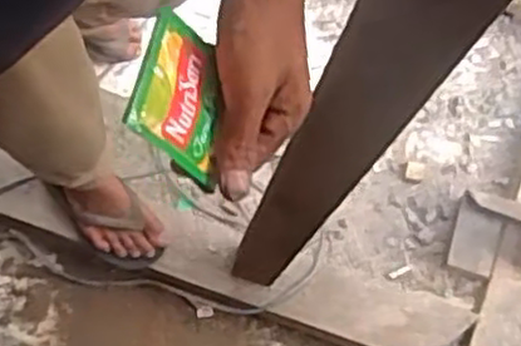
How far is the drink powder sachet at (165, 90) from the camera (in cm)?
45.4
